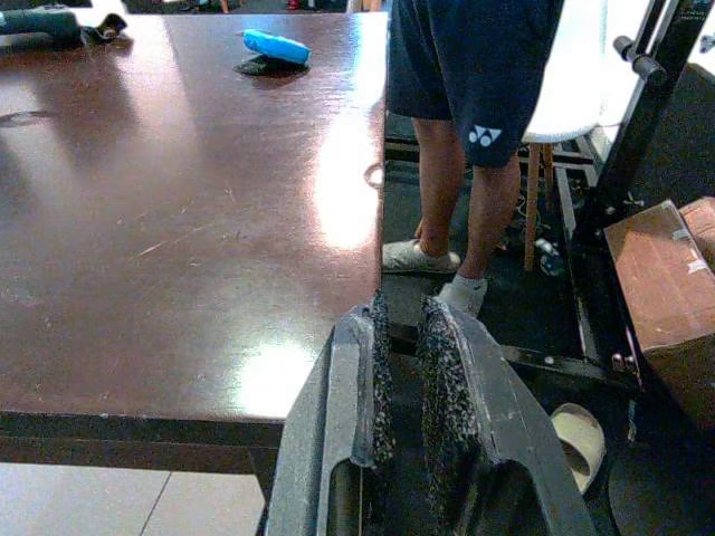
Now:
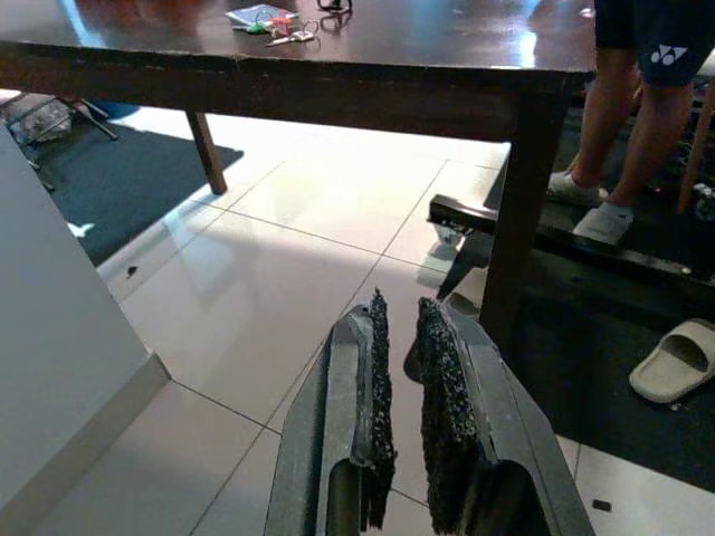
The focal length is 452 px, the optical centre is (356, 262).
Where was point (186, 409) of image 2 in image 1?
out of view
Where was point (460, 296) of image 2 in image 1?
hidden
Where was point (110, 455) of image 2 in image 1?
out of view
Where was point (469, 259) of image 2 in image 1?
hidden
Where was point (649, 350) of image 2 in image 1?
hidden
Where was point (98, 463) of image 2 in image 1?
out of view
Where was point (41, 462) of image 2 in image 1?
out of view
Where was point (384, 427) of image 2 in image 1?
on the gripper
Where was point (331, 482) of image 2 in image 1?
on the gripper
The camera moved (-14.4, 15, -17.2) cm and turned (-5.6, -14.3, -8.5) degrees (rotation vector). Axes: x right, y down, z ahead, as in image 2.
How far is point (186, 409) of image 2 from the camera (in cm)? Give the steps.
Match in image 1: out of view, so can't triangulate
Estimated depth ~ 98.8 cm
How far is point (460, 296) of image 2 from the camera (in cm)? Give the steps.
Match in image 1: hidden, so can't triangulate
Estimated depth ~ 114.8 cm
